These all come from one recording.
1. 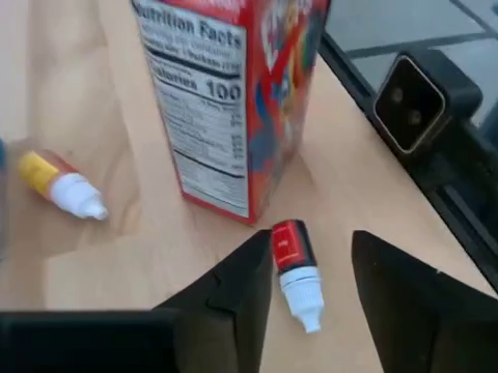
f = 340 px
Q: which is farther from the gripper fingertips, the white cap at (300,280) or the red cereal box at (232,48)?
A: The red cereal box.
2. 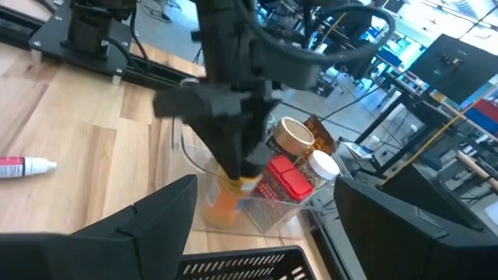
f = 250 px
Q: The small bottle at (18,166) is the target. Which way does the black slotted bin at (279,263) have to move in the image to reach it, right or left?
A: Left.
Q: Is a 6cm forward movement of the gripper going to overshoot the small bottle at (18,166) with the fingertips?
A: No.
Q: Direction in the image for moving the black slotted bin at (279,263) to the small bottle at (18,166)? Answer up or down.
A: Up.
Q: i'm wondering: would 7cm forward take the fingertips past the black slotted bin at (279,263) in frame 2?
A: No.
